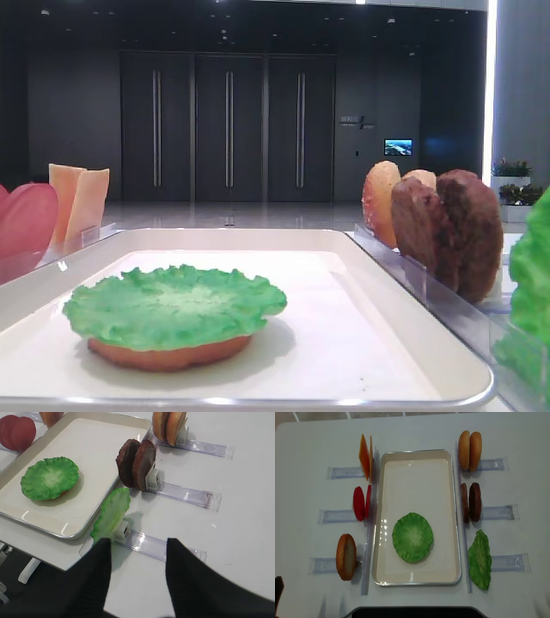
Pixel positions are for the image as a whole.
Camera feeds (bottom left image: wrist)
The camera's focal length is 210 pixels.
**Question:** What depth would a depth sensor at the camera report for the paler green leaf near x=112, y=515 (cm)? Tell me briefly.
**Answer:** Around 29.5 cm.

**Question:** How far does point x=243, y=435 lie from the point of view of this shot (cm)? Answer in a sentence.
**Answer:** Its depth is about 49.6 cm.

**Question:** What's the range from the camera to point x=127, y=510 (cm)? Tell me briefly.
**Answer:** Depth: 39.8 cm.

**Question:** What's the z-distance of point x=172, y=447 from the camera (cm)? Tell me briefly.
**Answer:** 49.5 cm or so.

